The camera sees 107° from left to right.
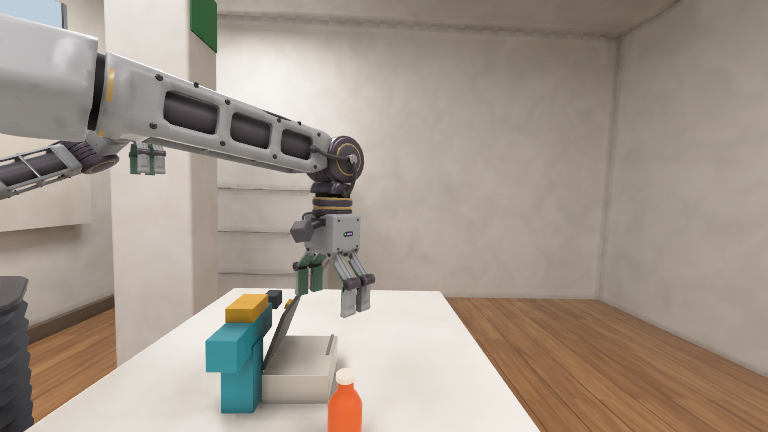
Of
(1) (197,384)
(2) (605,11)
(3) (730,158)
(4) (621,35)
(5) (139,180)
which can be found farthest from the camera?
(4) (621,35)

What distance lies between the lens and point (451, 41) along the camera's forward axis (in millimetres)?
3367

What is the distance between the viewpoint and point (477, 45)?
133.20 inches

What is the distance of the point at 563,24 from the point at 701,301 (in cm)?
307.1

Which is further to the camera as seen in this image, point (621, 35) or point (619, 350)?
point (621, 35)

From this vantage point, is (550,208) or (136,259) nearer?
(136,259)

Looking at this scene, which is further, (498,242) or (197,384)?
(498,242)

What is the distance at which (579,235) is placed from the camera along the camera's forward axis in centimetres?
360.6

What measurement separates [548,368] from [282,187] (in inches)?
103.55

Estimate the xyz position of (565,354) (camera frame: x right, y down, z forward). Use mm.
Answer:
(1465, 1118, 2334)

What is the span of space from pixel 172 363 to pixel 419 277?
9.985ft

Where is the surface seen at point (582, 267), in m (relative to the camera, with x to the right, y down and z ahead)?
(2.498, 0.648, 3.638)

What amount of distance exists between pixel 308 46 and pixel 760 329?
4.74 meters

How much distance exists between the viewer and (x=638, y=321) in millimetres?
3031

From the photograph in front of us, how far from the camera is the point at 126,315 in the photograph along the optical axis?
1650mm

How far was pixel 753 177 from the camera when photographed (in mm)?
2215

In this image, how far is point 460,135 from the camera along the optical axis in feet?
11.32

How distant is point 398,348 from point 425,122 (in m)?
3.05

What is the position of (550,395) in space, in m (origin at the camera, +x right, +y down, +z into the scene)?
(1.058, 1.141, 1.837)

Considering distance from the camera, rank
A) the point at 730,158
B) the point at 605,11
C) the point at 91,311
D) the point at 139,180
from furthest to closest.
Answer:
the point at 605,11, the point at 91,311, the point at 730,158, the point at 139,180

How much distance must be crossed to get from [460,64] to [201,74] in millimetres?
2767

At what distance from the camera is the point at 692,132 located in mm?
2646

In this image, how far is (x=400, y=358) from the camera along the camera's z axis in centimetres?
74.0
